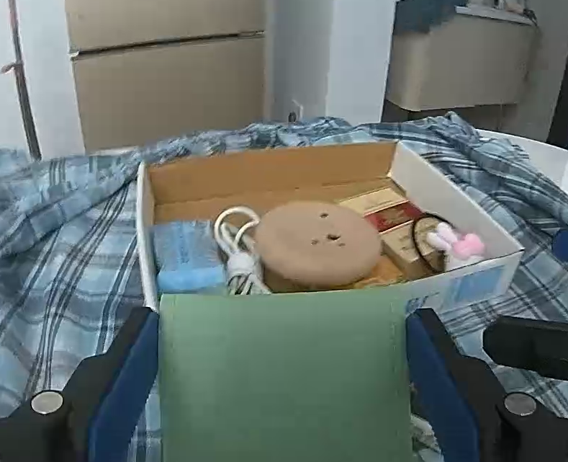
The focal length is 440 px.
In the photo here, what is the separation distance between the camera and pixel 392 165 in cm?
41.6

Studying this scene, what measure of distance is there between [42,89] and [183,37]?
711 mm

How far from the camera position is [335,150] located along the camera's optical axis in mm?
394

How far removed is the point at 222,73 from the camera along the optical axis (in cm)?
113.8

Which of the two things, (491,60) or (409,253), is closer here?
(409,253)

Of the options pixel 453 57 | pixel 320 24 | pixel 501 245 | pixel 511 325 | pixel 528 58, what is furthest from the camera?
pixel 528 58

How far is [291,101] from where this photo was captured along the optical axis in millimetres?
1646

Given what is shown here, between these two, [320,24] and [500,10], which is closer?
[320,24]

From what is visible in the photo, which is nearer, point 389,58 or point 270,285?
point 270,285

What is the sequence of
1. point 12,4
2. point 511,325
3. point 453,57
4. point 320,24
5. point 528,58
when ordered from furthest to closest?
point 528,58 > point 453,57 > point 320,24 > point 12,4 > point 511,325

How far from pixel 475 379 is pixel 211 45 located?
1.146 meters

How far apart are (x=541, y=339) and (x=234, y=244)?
211 mm

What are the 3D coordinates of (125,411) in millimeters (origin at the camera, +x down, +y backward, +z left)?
(39, -84, 33)

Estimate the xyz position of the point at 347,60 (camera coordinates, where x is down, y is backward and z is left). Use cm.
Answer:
(-55.3, -135.6, -20.7)

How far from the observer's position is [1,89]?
130.5cm

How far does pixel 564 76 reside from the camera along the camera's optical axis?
5.535ft

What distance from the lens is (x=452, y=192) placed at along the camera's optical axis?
1.111 ft

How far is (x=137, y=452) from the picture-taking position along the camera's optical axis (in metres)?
0.189

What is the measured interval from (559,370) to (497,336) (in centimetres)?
2.7

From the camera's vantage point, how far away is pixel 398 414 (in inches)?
4.29

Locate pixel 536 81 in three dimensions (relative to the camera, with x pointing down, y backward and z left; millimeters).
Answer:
(-717, -1836, -1252)

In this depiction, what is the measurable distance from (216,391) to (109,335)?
167 millimetres

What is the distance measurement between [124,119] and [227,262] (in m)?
0.949
